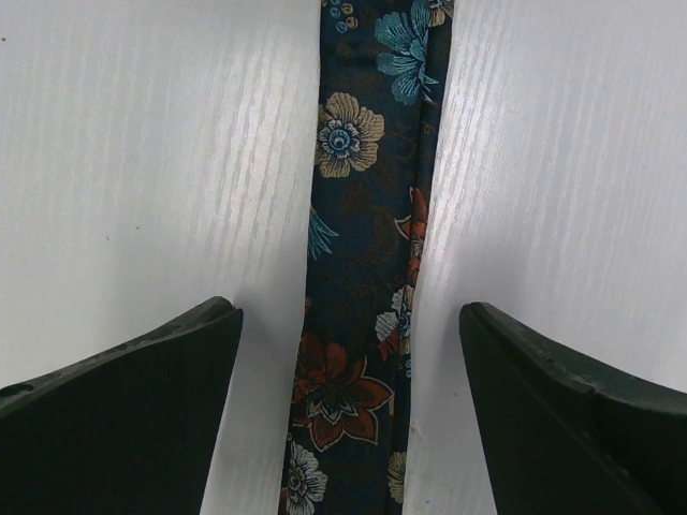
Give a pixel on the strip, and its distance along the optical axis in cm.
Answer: x=366, y=322, 14.5 cm
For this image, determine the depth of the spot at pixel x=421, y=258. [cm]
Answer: about 15.2 cm
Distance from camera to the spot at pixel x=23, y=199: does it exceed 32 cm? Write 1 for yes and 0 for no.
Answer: 0
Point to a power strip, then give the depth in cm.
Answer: I can't find the power strip in this picture.
